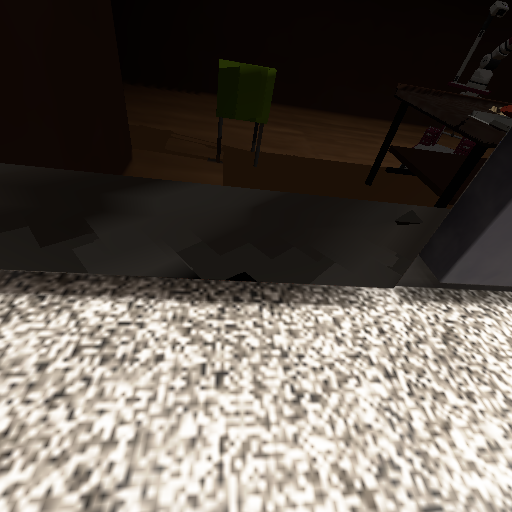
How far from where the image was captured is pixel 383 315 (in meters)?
0.28

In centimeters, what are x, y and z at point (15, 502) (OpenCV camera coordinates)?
(-12.5, 12.8, 14.4)

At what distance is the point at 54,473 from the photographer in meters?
0.15

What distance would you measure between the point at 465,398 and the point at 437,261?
0.378 ft

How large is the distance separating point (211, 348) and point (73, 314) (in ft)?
0.39

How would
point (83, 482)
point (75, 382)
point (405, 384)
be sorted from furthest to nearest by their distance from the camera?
point (405, 384) > point (75, 382) > point (83, 482)

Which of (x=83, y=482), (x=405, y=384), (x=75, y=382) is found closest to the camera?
(x=83, y=482)

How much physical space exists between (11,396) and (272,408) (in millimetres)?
172

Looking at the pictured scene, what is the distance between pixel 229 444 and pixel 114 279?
17.4 cm

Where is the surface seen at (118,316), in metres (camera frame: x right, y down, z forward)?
(-0.116, 0.051, 0.232)

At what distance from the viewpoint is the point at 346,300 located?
286mm

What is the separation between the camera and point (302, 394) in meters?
0.21

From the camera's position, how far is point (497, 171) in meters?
0.20

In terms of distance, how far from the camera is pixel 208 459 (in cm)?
16.9

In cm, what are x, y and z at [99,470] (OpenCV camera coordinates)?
(-9.0, 12.3, 15.8)

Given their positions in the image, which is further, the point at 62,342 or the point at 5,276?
the point at 5,276

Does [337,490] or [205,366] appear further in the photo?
[205,366]

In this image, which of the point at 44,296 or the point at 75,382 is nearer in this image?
the point at 75,382

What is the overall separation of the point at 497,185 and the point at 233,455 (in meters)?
0.26

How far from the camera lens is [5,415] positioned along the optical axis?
170 mm

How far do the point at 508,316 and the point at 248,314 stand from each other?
0.29 m

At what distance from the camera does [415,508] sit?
16.7 centimetres

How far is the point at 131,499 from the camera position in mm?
151
